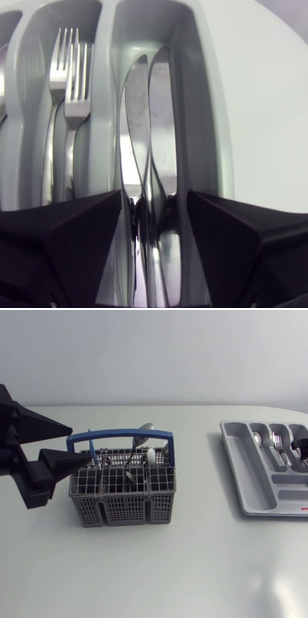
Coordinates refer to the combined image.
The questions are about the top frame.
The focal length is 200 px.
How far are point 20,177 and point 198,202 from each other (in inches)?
4.53

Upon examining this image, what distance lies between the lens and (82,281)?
0.07 metres

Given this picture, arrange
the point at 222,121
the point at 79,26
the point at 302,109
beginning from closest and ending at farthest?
the point at 222,121, the point at 79,26, the point at 302,109

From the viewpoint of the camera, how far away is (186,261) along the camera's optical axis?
13.6 cm

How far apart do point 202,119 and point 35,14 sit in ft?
0.48

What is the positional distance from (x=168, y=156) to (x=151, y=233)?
62 mm

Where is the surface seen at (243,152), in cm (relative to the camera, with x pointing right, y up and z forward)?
(7.7, 0.0, 15.6)

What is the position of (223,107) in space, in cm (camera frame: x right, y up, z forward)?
(3.8, 2.5, 10.0)

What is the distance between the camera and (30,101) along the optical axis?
0.12m

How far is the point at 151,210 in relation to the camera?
0.442 ft

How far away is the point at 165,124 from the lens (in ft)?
0.47

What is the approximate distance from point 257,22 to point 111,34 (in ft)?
0.75

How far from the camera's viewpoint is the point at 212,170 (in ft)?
0.33

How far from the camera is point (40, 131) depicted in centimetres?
13.1

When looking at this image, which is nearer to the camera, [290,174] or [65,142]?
[65,142]

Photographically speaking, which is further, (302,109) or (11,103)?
(302,109)

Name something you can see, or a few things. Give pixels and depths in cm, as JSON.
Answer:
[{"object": "organizer", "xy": [202, 128], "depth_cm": 11.1}]

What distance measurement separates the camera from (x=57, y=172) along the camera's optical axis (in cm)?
12.8
